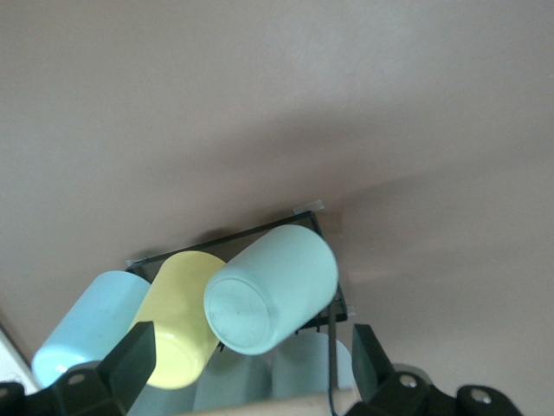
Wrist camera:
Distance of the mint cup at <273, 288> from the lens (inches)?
8
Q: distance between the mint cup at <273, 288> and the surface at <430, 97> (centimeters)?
22
